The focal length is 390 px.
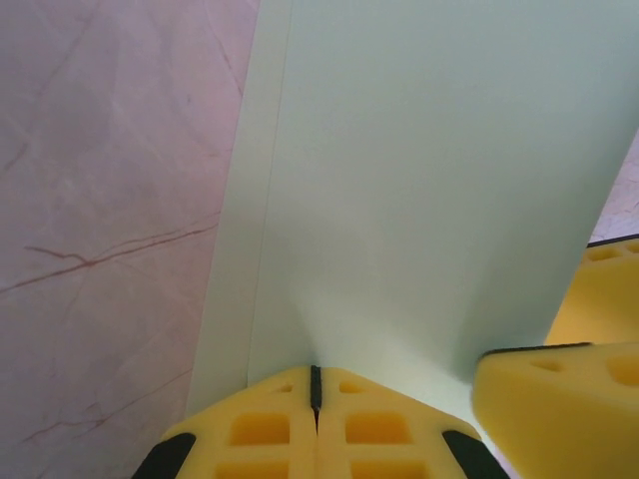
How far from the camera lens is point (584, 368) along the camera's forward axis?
2.79 inches

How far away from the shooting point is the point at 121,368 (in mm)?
66

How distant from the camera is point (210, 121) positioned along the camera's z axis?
0.062 m

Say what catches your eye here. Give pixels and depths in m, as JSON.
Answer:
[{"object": "paper", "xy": [429, 180], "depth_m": 0.093}]

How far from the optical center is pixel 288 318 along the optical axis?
3.30 inches

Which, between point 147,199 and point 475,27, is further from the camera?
point 475,27

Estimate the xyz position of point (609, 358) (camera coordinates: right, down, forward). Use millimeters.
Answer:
(55, 22, 72)

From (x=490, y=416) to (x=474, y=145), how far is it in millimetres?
64

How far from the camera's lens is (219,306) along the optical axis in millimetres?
74

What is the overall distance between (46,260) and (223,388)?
0.139ft

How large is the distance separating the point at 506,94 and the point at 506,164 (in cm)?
1.8

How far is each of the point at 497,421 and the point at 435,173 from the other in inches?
2.27

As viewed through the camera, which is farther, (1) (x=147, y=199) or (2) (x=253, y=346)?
(2) (x=253, y=346)

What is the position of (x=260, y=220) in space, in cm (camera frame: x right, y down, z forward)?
(-1.0, -0.4, 7.3)

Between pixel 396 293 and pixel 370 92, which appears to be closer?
pixel 370 92

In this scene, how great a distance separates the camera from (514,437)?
8.0cm

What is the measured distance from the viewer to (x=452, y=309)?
0.113 meters

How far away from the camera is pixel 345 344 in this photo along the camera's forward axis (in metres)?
0.096
